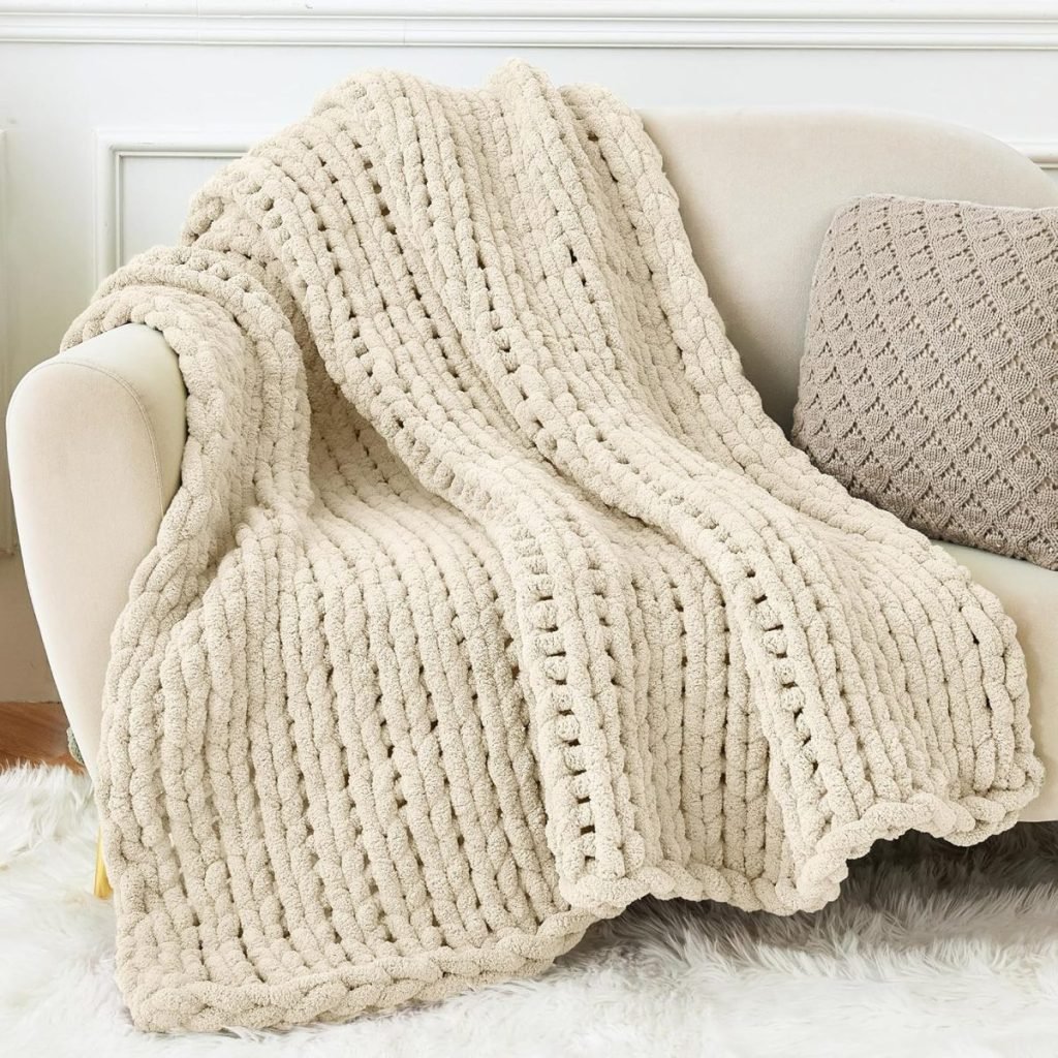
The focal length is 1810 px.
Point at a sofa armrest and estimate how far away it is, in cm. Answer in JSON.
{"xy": [93, 495], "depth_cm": 180.5}
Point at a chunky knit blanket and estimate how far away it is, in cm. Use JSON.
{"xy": [495, 582], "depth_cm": 186.9}
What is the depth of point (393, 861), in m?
1.827
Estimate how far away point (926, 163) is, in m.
2.387
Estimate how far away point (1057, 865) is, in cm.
213.0
